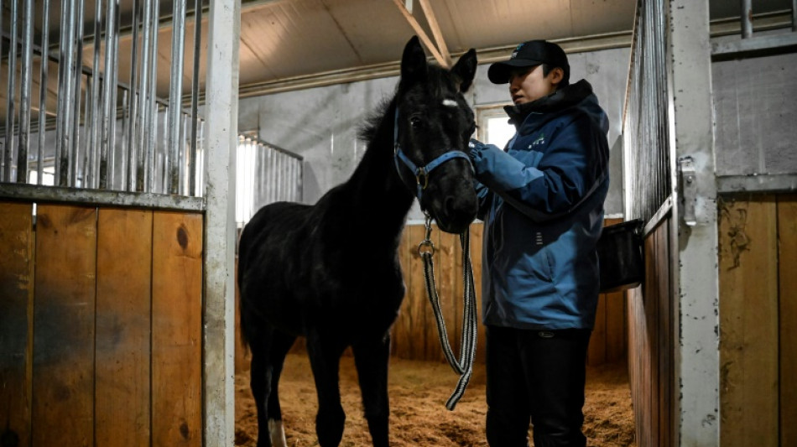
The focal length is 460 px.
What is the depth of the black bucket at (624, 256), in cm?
152.1
